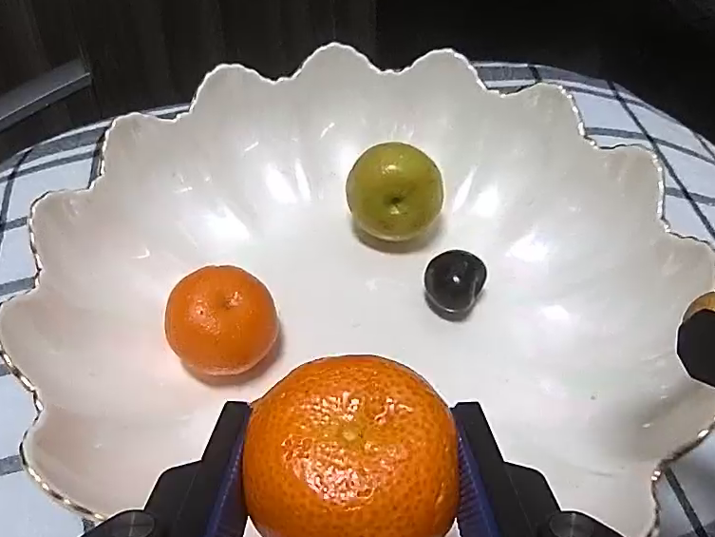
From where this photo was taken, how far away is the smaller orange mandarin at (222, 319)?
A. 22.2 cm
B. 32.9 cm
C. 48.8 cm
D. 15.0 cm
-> A
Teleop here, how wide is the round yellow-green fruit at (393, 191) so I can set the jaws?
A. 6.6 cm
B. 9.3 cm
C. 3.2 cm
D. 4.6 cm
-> D
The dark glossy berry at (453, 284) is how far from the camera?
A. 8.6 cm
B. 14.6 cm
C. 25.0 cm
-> C
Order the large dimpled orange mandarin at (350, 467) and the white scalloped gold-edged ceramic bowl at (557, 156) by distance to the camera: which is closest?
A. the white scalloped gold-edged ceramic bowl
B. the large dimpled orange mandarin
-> B
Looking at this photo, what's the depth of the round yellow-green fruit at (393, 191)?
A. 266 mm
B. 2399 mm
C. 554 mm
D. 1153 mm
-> A
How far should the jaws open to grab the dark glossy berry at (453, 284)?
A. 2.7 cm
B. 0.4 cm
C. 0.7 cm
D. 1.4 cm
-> A
